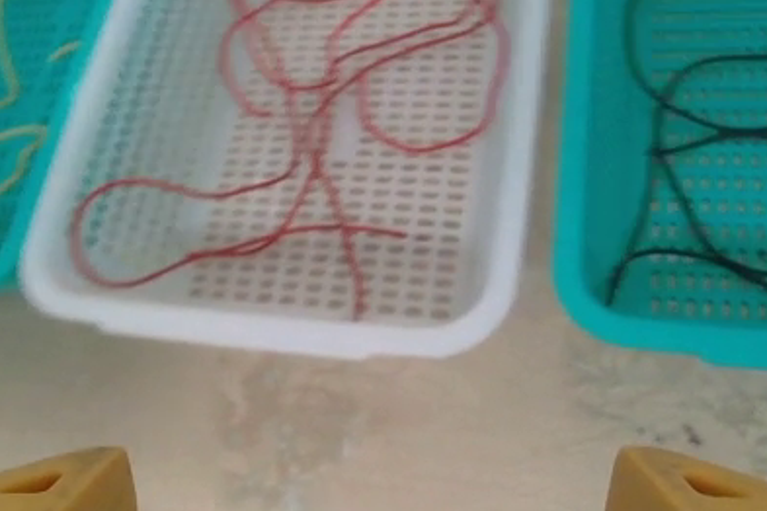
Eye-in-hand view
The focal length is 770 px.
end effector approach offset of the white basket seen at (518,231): 24 centimetres
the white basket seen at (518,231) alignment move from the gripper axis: Right: 7 centimetres / down: 9 centimetres
